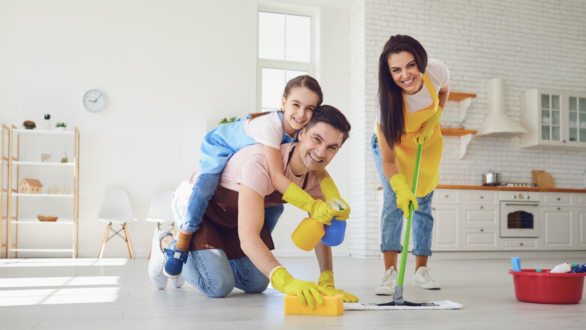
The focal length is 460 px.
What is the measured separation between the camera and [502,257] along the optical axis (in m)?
5.34

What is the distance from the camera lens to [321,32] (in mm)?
5838

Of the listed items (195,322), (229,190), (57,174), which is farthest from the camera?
(57,174)

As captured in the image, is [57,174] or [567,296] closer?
[567,296]

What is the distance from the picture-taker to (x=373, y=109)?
17.8 feet

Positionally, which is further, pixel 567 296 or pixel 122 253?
pixel 122 253

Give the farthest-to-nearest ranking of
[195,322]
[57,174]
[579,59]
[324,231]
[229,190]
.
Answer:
[579,59], [57,174], [229,190], [324,231], [195,322]

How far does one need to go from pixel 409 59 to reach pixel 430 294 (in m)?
1.06

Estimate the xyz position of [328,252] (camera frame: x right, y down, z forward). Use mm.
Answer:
(149, 374, 1960)

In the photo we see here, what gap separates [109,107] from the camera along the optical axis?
5.27 metres

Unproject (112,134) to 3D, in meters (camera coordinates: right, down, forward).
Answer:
(-2.05, -0.35, 5.25)

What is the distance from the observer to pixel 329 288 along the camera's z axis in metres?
1.80

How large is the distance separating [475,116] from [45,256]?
5292mm

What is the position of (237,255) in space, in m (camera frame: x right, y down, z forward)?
(-0.26, 0.43, 2.18)

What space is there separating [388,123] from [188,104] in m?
3.76

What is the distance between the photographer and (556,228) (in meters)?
5.55

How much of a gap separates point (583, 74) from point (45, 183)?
703 cm

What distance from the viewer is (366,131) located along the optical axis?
17.7ft

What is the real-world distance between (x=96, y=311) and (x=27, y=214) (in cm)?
405

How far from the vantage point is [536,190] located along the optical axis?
5485mm

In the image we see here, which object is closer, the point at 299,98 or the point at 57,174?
the point at 299,98

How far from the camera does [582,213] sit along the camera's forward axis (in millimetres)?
5674

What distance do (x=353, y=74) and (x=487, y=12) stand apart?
1981mm
